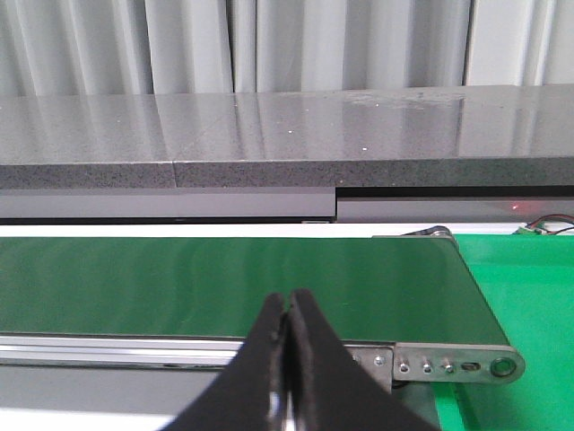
From the lens, the point at (399,253) is about 40.1 cm away.
The camera sees the point at (284,174) at a depth of 59.3 cm.
The distance from the point at (456,404) to the point at (363,78) is 99.1 cm.
Going straight from the point at (273,242) to the point at (284,174) covers 18.2 cm.
The nearer to the camera, of the point at (456,404) and the point at (273,242), is the point at (456,404).
The point at (363,78) sits 116.6 cm from the camera.
In this image, the depth of the point at (244,178) is roughly 59.9 cm.
The depth at the point at (61,337) is 31.6 cm.
